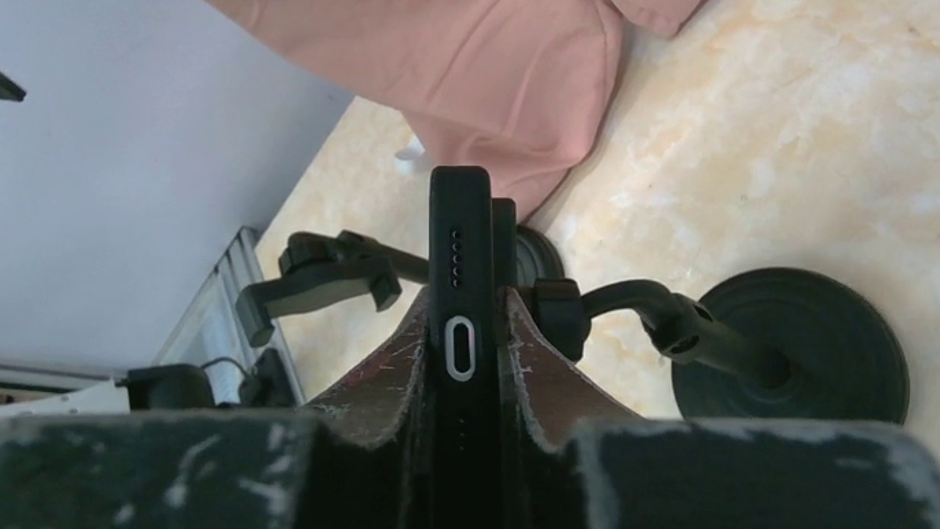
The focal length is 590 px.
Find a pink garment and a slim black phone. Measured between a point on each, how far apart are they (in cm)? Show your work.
Pink garment: at (451, 4), depth ≈ 42.3 cm
Slim black phone: at (462, 285), depth ≈ 10.9 cm
Offset across the image ≈ 16.9 cm
Depth offset = 42.3 − 10.9 = 31.4 cm
Distance = √(offset across the image² + depth offset²) = √(16.9² + 31.4²) = 35.7 cm
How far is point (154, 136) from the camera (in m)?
0.666
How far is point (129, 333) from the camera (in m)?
0.801
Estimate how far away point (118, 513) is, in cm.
3.1
